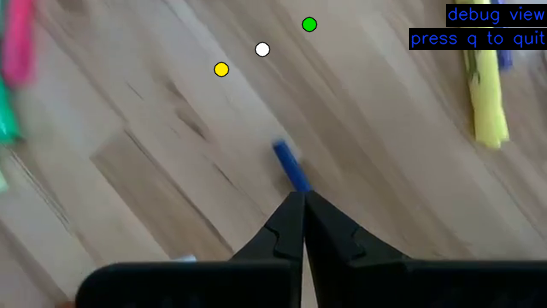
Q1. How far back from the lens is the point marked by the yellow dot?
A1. roughly 203 mm

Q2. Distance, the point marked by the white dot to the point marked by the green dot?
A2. roughly 38 mm

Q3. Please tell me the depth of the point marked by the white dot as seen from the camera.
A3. roughly 200 mm

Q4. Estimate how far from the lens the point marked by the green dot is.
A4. roughly 198 mm

